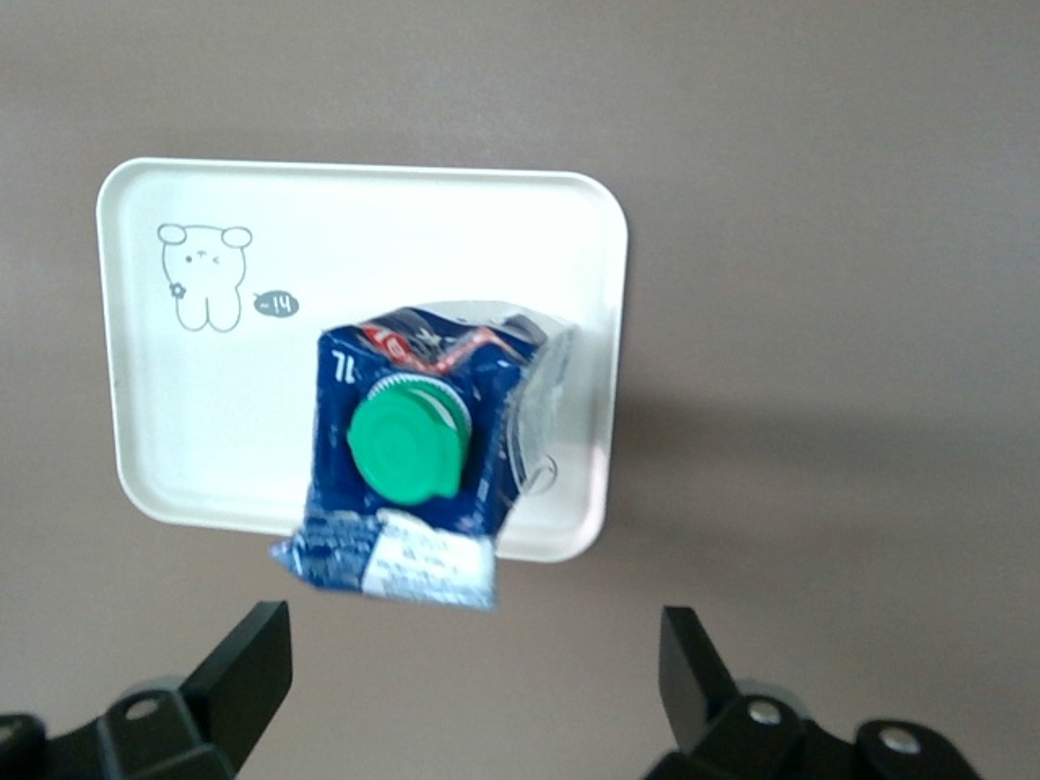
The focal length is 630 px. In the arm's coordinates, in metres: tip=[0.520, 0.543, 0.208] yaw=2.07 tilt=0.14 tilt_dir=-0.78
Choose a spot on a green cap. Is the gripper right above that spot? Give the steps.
Green cap: at (410, 429)
Going straight down, the gripper lands at: (485, 613)
Error right in the image ≈ -0.016 m
Error up in the image ≈ 0.052 m
Image right, in the arm's axes = (cos(yaw), sin(yaw)) = (cos(2.07), sin(2.07)) = (-0.479, 0.878)
Image up, in the arm's axes = (-sin(yaw), cos(yaw)) = (-0.878, -0.479)
Move = error right * image right + error up * image up = -0.016 * (-0.479, 0.878) + 0.052 * (-0.878, -0.479) = (-0.038, -0.039) m
New position = tip + move = (0.520, 0.543) + (-0.038, -0.039) = (0.482, 0.504) m
Length of the move = sqrt((-0.038)^2 + (-0.039)^2) = 0.054 m
Lined up (within 0.02 m)? 0.054 >= 0.02, so no
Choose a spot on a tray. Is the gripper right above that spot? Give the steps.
Tray: at (301, 251)
Going straight down, the gripper lands at: (485, 613)
Error right in the image ≈ -0.143 m
Error up in the image ≈ 0.110 m
Image right, in the arm's axes = (cos(yaw), sin(yaw)) = (cos(2.07), sin(2.07)) = (-0.479, 0.878)
Image up, in the arm's axes = (-sin(yaw), cos(yaw)) = (-0.878, -0.479)
Move = error right * image right + error up * image up = -0.143 * (-0.479, 0.878) + 0.110 * (-0.878, -0.479) = (-0.028, -0.178) m
New position = tip + move = (0.520, 0.543) + (-0.028, -0.178) = (0.492, 0.365) m
Length of the move = sqrt((-0.028)^2 + (-0.178)^2) = 0.180 m
Lined up (within 0.02 m)? 0.180 >= 0.02, so no
